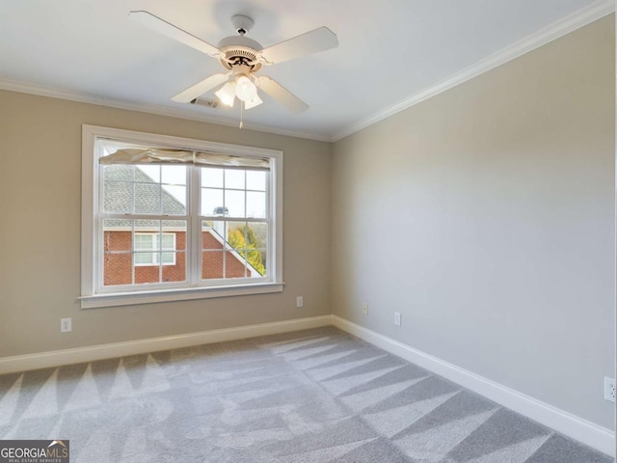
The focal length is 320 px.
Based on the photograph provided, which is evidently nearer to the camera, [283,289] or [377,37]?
[377,37]

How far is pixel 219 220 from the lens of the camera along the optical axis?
3643mm

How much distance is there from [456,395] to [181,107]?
138 inches

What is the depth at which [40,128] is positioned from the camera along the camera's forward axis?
2797 mm

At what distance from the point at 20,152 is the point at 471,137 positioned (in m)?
3.69

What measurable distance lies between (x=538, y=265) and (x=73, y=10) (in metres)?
3.17

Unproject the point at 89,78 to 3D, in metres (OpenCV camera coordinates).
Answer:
(-1.78, -1.24, 2.63)

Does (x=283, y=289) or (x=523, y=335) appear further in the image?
(x=283, y=289)

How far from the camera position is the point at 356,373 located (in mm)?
2730

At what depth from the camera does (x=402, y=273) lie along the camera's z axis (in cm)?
310

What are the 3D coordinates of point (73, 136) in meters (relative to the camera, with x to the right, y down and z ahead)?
(-2.12, -0.86, 2.91)

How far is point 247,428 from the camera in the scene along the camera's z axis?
195 cm

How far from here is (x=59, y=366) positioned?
2818 millimetres

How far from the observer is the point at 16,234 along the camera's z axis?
2719 mm

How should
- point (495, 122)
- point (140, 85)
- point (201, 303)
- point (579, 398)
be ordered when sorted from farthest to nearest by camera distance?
point (201, 303) → point (140, 85) → point (495, 122) → point (579, 398)

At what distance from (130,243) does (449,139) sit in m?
3.13

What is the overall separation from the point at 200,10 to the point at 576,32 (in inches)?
85.6

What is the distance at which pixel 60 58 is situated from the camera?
7.66ft

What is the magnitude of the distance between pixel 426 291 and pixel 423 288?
4 centimetres

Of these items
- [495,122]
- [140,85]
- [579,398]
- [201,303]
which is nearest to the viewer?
[579,398]

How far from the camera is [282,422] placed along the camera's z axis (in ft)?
6.63

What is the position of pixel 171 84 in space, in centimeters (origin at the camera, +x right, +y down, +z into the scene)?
(-116, -124, 272)

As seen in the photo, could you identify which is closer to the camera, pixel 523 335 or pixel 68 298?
pixel 523 335
